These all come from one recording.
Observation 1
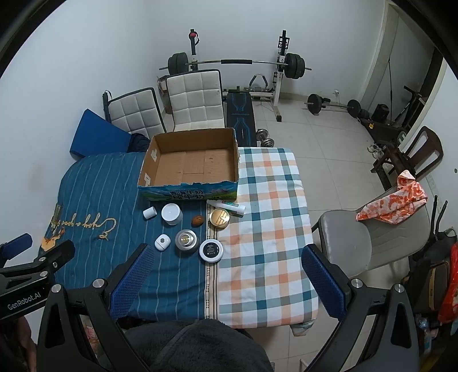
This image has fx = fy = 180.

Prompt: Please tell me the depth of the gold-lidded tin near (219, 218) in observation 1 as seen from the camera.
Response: 55.6 cm

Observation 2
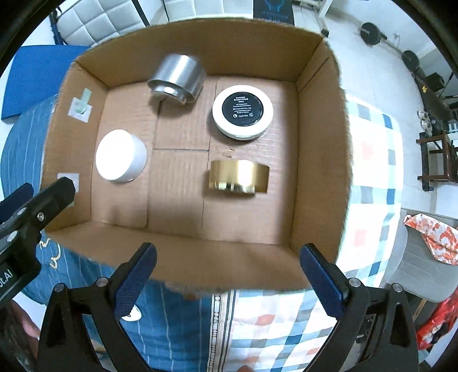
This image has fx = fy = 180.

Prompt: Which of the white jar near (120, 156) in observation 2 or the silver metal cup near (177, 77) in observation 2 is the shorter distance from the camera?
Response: The silver metal cup

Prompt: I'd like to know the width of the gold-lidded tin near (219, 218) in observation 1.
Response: 6.5 cm

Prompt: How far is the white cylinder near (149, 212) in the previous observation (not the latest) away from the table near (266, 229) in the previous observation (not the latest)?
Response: 40.1 cm

